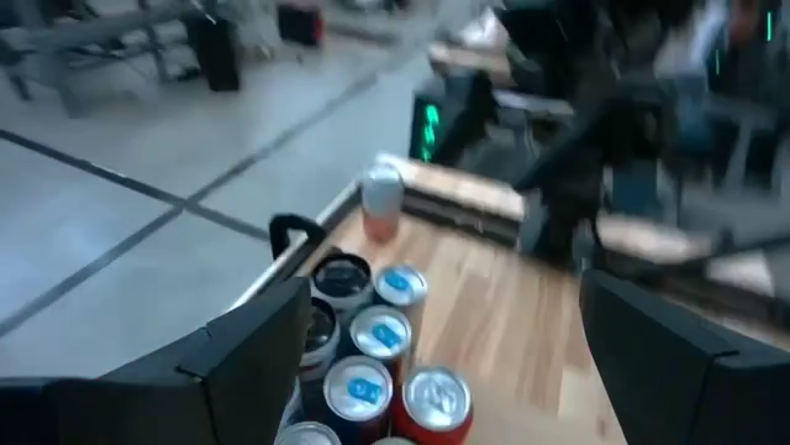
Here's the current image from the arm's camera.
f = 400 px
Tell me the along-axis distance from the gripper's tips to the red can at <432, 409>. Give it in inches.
The red can at <432, 409> is 6 in ahead.
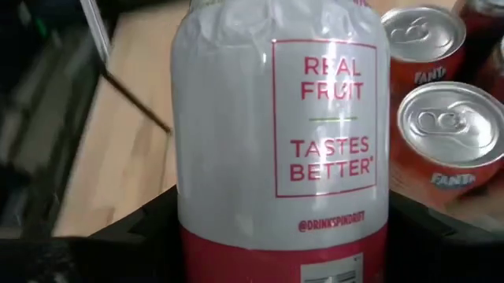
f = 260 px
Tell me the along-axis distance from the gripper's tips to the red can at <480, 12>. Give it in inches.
The red can at <480, 12> is 3 in ahead.
